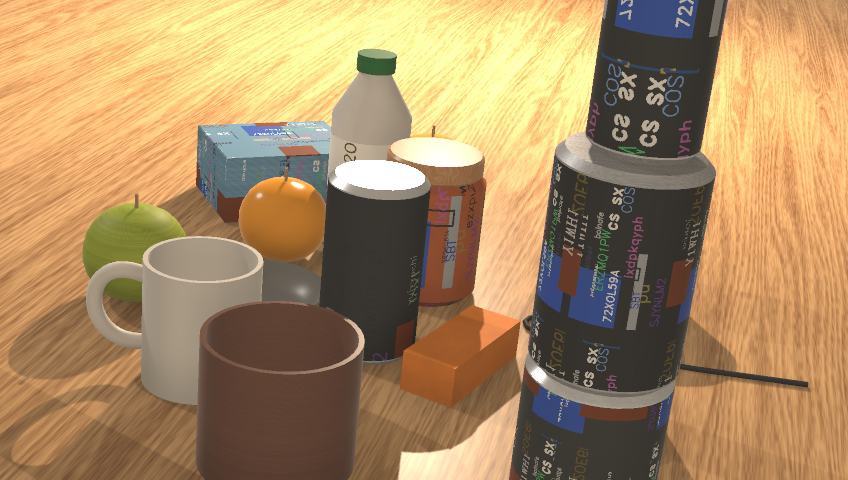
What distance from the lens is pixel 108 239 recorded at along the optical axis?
87.5 centimetres

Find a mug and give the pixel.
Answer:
(278, 405)

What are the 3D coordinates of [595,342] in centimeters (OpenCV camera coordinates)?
(7.8, 4.7, 59.8)

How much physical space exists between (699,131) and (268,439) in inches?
10.77

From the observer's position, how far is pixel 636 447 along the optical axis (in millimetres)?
623

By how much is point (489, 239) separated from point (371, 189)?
0.289 m

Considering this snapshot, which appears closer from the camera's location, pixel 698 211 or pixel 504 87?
pixel 698 211

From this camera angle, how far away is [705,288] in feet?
3.381

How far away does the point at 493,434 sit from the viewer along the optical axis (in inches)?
31.00

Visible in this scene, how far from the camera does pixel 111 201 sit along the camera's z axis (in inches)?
42.66

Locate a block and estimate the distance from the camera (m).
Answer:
(459,355), 0.821 m

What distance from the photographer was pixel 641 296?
588 mm

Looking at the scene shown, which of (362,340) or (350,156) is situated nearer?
(362,340)

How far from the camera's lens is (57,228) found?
3.345 ft

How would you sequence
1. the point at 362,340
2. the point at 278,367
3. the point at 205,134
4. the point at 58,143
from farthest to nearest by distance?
the point at 58,143
the point at 205,134
the point at 278,367
the point at 362,340

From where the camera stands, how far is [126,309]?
898 mm

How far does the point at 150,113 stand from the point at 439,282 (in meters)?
0.503

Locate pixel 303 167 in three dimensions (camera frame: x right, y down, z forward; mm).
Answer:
(-99, -59, 1072)

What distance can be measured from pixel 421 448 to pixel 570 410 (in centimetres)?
16.9
